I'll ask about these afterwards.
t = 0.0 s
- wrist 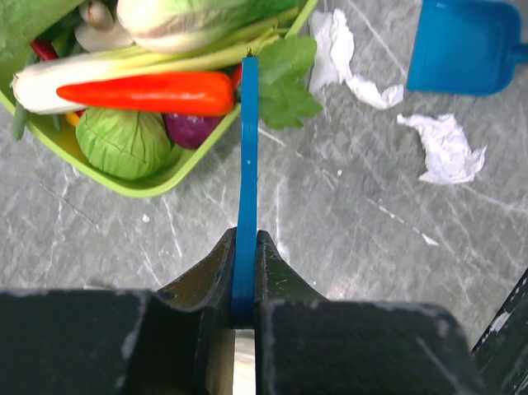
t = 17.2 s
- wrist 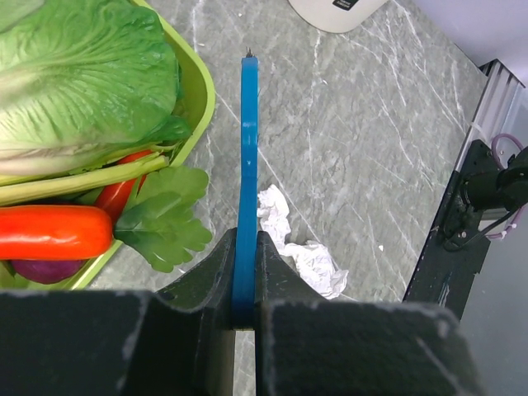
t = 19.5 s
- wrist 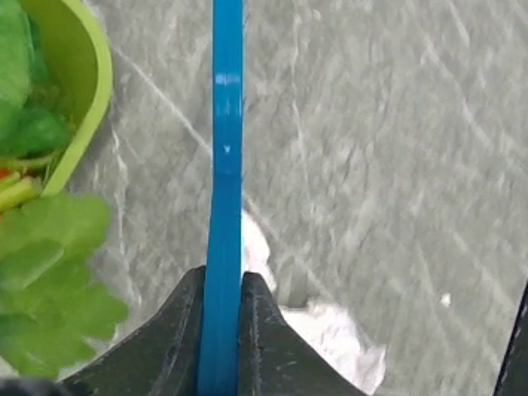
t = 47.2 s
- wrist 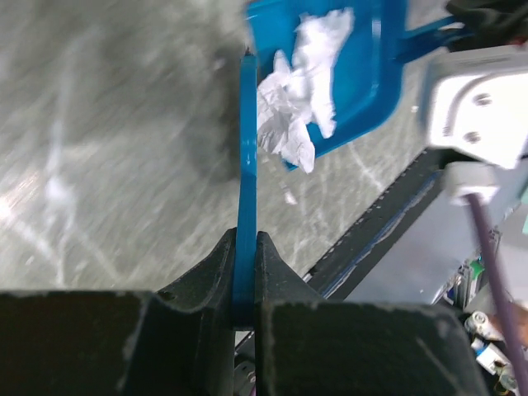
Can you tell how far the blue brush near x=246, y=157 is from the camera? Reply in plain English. From where the picture was taken, the blue brush near x=246, y=157 is about 14.7 cm away.
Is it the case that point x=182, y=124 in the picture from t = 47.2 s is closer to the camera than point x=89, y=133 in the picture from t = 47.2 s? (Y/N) N
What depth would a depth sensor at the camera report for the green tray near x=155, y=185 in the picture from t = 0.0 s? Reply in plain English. The green tray near x=155, y=185 in the picture from t = 0.0 s is at a depth of 37.7 cm.
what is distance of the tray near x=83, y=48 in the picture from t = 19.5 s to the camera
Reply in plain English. The distance from the camera to the tray near x=83, y=48 in the picture from t = 19.5 s is 34.9 cm.
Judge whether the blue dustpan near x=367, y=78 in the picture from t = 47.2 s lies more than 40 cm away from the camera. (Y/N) N
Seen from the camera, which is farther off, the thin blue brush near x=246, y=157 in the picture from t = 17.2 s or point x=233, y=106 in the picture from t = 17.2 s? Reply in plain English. Comparing the thin blue brush near x=246, y=157 in the picture from t = 17.2 s with point x=233, y=106 in the picture from t = 17.2 s, the object at greater depth is point x=233, y=106 in the picture from t = 17.2 s.
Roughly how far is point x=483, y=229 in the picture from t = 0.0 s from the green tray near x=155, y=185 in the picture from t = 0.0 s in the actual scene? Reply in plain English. The actual distance between point x=483, y=229 in the picture from t = 0.0 s and the green tray near x=155, y=185 in the picture from t = 0.0 s is close to 40.1 cm.
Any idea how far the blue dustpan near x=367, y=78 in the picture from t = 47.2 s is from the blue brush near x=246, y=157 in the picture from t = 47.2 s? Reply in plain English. Measured in 3D, the distance from the blue dustpan near x=367, y=78 in the picture from t = 47.2 s to the blue brush near x=246, y=157 in the picture from t = 47.2 s is 17.9 cm.
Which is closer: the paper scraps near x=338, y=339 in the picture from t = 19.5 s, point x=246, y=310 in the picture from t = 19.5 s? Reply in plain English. Between the paper scraps near x=338, y=339 in the picture from t = 19.5 s and point x=246, y=310 in the picture from t = 19.5 s, the one that comes first in depth is point x=246, y=310 in the picture from t = 19.5 s.
